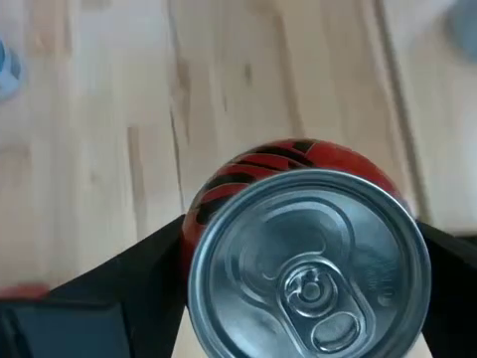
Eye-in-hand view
How far are the gripper fingertips from the lid at (x=310, y=277), in cm? Just the number. Answer: 3.6
